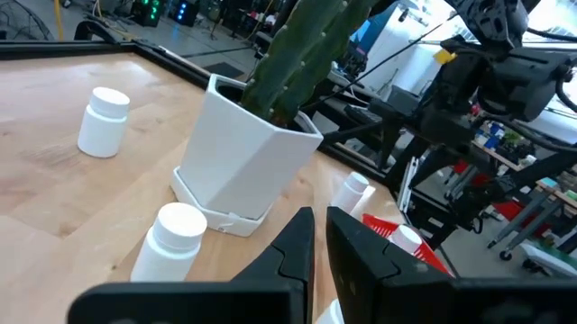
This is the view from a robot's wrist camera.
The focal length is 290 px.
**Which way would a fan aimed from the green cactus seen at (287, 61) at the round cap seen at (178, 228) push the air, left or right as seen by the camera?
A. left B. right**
A.

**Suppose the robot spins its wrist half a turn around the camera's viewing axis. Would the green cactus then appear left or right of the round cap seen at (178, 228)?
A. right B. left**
B.

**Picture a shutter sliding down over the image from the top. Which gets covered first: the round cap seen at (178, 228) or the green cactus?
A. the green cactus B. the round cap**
A.

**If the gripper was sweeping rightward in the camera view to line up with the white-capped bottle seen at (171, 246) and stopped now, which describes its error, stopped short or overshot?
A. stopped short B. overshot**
B.

